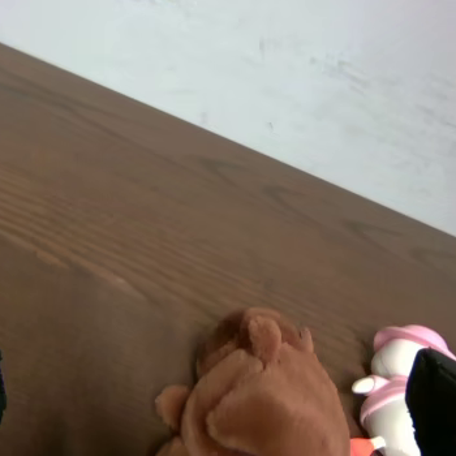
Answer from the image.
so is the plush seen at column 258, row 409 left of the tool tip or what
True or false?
false
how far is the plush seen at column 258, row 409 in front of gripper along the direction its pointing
about 0.056 m
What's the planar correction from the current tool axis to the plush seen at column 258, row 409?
right by 0.026 m / down by 0.080 m
